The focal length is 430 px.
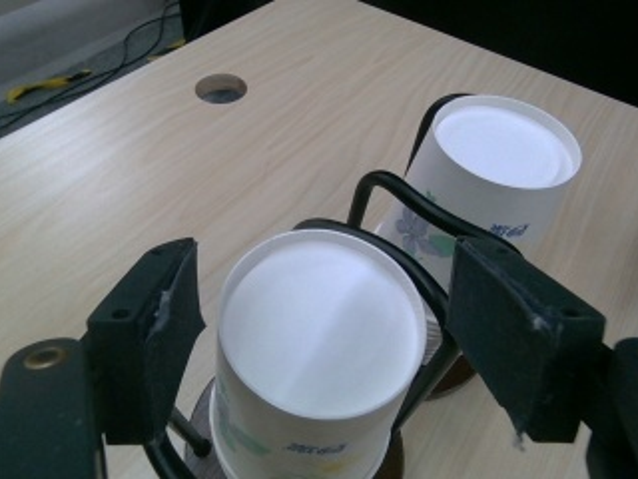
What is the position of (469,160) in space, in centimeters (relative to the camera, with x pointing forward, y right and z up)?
(15.8, 5.3, 2.8)

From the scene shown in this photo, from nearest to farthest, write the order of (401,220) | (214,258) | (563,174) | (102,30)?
1. (563,174)
2. (401,220)
3. (214,258)
4. (102,30)

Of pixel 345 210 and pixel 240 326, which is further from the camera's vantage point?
pixel 345 210

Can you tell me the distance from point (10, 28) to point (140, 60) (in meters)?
0.41

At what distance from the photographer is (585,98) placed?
0.45 metres

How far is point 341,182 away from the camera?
0.34 meters

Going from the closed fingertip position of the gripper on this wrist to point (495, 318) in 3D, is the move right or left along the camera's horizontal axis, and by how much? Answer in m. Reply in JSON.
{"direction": "right", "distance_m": 0.033}

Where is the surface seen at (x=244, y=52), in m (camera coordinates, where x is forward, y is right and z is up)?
(0.447, -0.079, 0.195)

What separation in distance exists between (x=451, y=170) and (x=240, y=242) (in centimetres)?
17.5

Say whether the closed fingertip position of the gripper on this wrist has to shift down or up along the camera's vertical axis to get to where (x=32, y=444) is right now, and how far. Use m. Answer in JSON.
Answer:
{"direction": "down", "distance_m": 0.017}

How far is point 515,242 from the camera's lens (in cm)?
16.9

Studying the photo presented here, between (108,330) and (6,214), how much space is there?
0.30 m

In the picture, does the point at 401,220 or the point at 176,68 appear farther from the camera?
the point at 176,68

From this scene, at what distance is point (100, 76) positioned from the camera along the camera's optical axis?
1.45 m

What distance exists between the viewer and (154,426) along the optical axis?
0.231 ft

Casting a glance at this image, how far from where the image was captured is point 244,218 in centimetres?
31.0

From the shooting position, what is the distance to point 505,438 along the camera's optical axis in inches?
9.36

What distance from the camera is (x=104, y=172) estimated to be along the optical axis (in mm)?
324

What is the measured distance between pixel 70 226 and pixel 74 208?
0.02 m

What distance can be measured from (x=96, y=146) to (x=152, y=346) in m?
0.33

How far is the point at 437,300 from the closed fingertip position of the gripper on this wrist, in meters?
0.03

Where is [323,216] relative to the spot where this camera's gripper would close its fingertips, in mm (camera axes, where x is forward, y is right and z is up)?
(209, 3, 24)

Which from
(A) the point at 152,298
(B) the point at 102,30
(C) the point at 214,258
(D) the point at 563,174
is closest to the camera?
(A) the point at 152,298

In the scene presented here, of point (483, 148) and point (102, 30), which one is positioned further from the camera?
point (102, 30)

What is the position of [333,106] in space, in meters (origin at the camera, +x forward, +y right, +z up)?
(0.403, 0.013, 0.123)

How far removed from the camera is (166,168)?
1.091 ft

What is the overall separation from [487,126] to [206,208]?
0.20m
